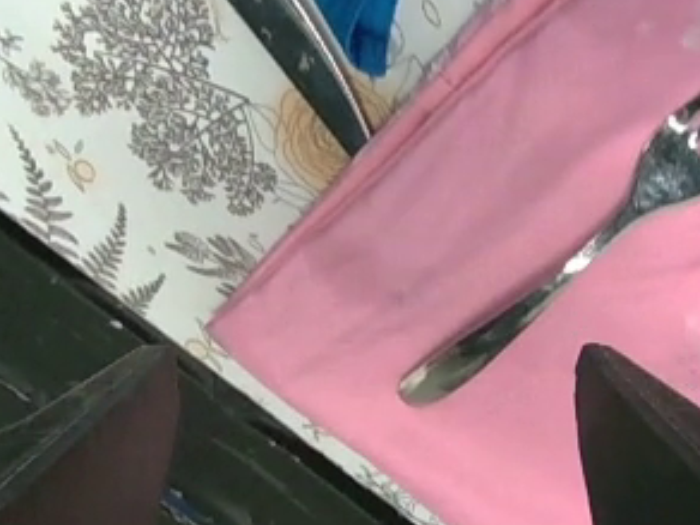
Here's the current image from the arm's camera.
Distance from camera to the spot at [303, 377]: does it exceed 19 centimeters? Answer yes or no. Yes.
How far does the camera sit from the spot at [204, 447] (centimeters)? 36.3
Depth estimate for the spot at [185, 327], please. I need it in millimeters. 330
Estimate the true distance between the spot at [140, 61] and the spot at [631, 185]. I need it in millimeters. 146
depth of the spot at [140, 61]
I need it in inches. 11.0
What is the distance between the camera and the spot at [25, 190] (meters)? 0.321
